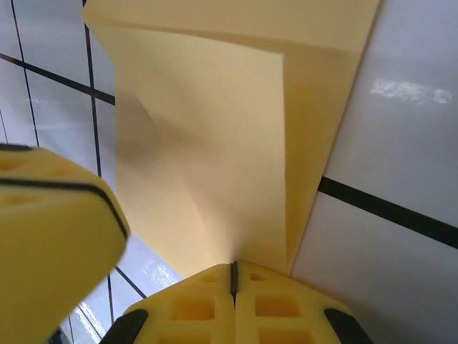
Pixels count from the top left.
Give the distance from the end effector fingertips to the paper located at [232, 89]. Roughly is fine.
around 6 cm

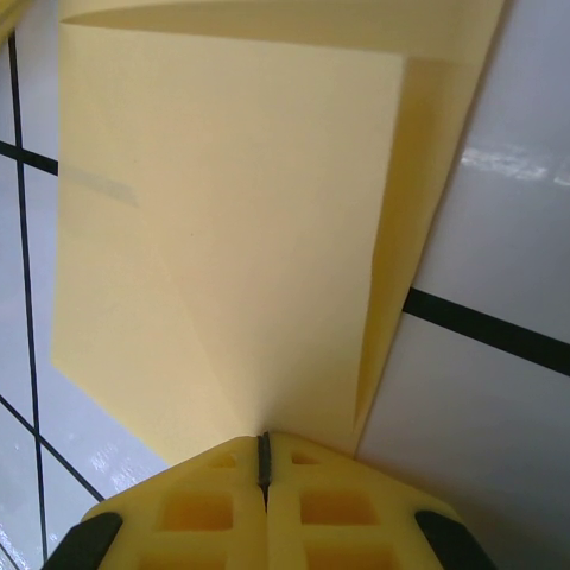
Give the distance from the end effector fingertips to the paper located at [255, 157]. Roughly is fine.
around 6 cm

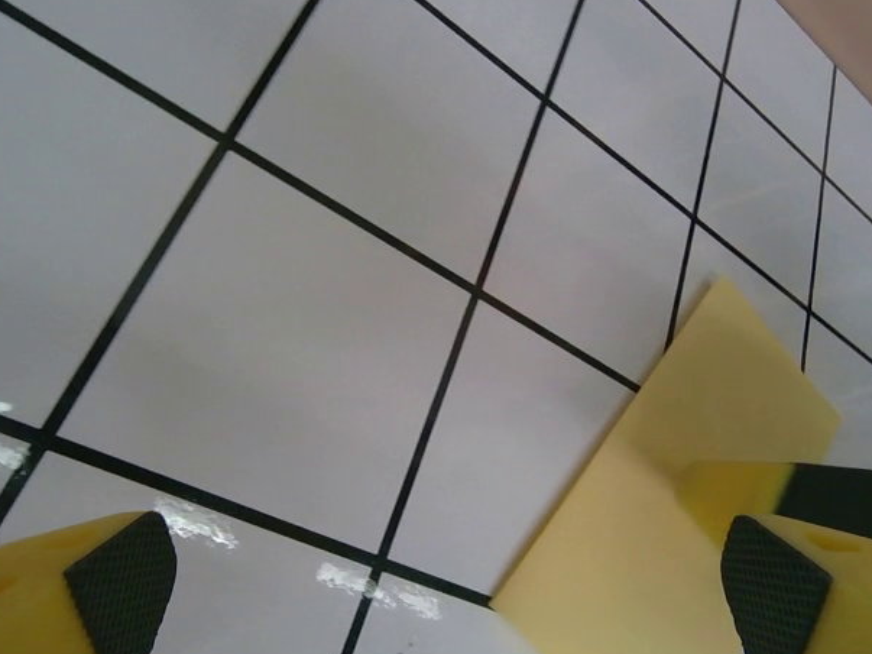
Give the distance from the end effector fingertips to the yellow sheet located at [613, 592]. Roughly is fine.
around 16 cm

